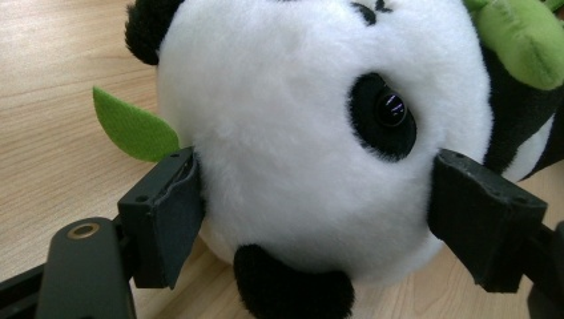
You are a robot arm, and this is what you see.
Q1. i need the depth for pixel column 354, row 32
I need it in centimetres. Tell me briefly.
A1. The camera sees pixel column 354, row 32 at a depth of 8.8 cm.

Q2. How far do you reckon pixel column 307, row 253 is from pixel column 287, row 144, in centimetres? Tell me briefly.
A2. The estimated distance from pixel column 287, row 144 to pixel column 307, row 253 is 3.8 cm.

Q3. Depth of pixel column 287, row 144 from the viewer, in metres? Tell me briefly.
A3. Pixel column 287, row 144 lies at roughly 0.090 m from the camera.

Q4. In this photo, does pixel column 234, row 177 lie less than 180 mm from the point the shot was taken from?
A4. yes

